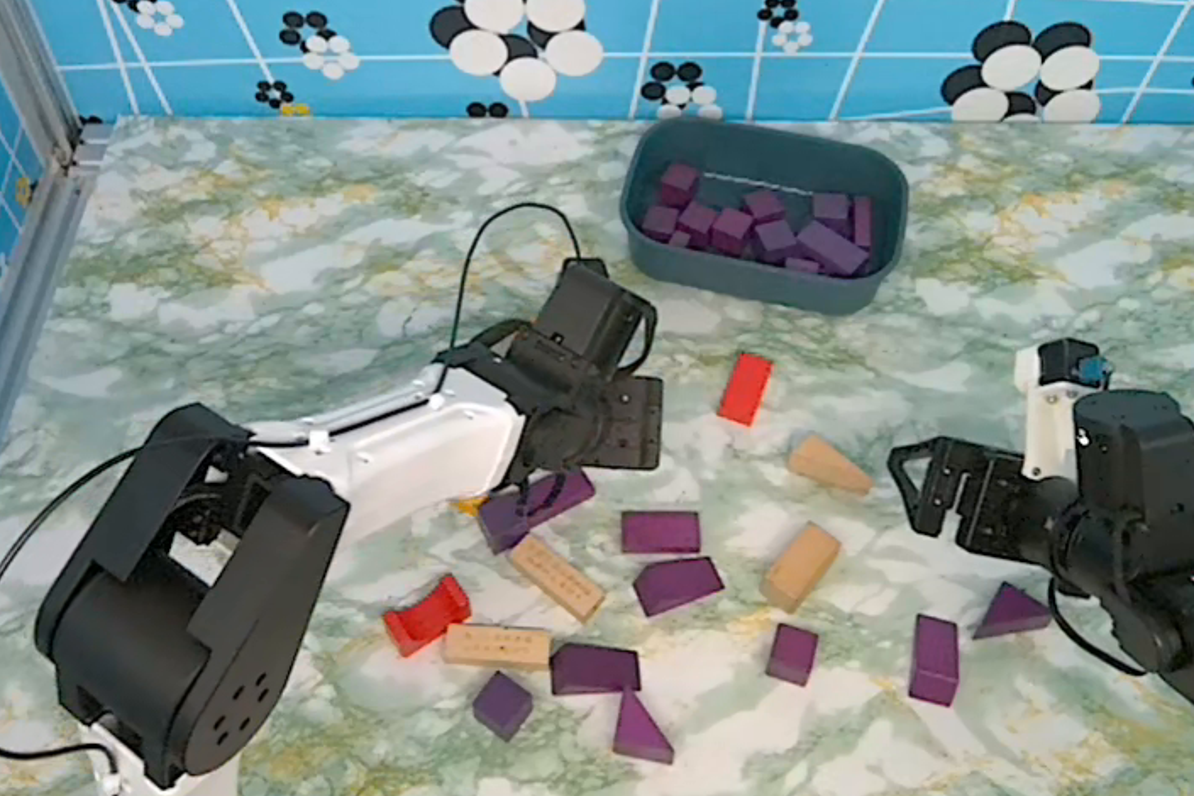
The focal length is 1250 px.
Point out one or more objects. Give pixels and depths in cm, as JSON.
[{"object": "natural wood brick", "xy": [807, 558], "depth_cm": 92.9}, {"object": "natural wood wedge", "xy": [815, 458], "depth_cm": 97.7}, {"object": "teal storage bin", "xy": [774, 219], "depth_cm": 112.3}, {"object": "red brick", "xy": [746, 381], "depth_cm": 104.4}, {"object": "purple cube", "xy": [795, 651], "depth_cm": 88.0}]
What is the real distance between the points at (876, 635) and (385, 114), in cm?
67.3
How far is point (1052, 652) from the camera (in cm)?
90.3
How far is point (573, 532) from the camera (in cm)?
96.3
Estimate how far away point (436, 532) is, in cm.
96.4
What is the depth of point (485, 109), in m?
1.26
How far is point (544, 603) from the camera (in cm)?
92.7
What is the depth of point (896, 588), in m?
0.94
